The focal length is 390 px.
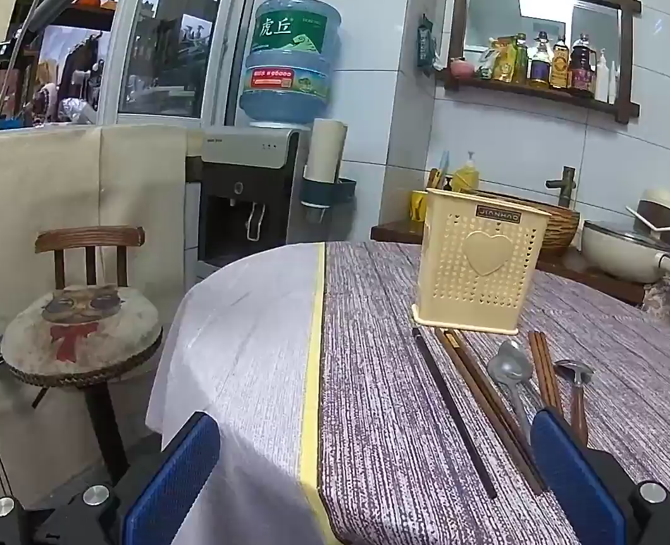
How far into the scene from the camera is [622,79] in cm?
97.8

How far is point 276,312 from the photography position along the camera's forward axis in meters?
0.43

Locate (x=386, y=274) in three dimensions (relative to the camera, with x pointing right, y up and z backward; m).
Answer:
(0.084, -0.003, -0.624)

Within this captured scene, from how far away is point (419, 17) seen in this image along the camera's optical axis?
106.7 cm

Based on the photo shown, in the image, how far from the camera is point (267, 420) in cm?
25.3

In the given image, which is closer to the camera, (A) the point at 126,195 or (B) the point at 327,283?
(B) the point at 327,283

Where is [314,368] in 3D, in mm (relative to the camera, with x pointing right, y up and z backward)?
(-19, -82, -328)

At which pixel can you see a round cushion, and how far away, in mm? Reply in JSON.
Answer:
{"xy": [83, 333], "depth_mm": 532}

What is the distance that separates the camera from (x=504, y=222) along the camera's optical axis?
0.40m

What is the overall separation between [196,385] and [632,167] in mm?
1491

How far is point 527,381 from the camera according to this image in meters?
0.33

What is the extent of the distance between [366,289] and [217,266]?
717mm

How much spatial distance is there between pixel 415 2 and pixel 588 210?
37.14 inches

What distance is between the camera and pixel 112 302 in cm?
66.0

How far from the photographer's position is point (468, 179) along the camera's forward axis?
1.32 meters

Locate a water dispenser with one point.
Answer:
[248,194]

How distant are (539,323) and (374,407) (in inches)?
12.72

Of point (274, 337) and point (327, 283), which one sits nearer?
point (274, 337)

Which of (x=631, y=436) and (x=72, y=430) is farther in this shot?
(x=72, y=430)
